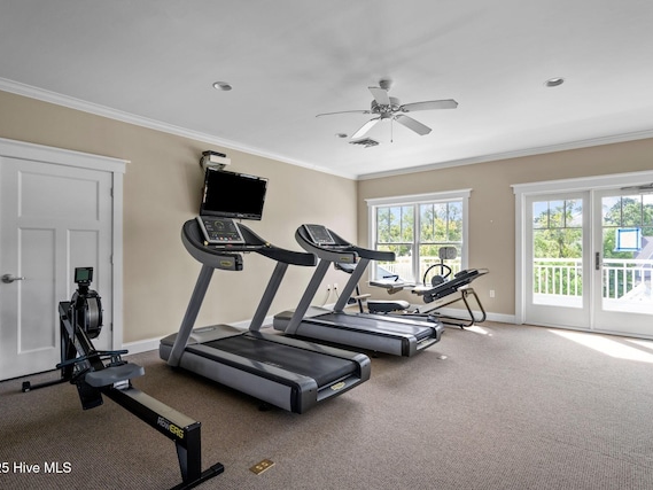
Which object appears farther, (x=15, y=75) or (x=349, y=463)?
(x=15, y=75)

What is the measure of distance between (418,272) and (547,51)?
4.61 metres

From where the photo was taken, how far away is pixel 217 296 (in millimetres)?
5091

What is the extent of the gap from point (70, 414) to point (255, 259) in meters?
3.06

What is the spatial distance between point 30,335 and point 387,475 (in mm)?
3481

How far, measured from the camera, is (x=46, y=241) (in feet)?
11.9

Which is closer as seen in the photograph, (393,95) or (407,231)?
(393,95)

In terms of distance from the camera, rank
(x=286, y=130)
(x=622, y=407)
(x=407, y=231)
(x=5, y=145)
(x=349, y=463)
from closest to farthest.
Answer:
(x=349, y=463) < (x=622, y=407) < (x=5, y=145) < (x=286, y=130) < (x=407, y=231)

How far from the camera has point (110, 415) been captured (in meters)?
2.74

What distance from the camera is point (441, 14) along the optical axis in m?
2.36

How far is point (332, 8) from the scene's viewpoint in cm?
231

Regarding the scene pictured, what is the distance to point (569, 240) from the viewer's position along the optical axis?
5.33 meters

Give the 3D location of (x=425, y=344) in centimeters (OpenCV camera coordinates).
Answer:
(110, 111, 412)

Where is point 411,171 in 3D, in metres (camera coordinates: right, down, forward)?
(1.58, -1.36, 6.88)

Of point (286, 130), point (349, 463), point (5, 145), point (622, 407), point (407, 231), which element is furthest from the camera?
point (407, 231)

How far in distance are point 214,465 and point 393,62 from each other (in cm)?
306

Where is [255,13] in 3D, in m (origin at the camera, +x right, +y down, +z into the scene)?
(-0.45, -1.47, 2.37)

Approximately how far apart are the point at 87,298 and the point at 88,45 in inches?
74.8

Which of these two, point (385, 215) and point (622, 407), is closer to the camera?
point (622, 407)

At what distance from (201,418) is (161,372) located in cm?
119

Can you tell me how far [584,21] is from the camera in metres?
2.40

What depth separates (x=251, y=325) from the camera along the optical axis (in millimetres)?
4151

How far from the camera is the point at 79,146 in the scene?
12.7ft
